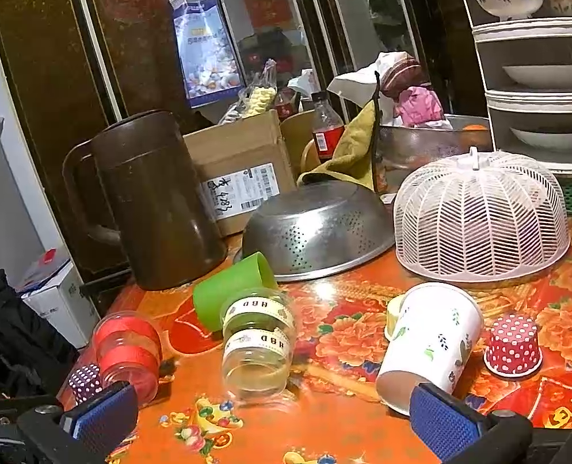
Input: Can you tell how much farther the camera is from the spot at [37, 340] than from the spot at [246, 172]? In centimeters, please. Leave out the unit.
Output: 23
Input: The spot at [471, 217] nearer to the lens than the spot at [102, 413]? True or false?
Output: false
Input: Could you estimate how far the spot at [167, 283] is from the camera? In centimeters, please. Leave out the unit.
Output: 63
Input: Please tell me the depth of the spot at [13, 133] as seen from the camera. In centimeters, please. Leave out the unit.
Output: 159
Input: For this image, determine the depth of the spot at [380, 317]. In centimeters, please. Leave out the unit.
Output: 42
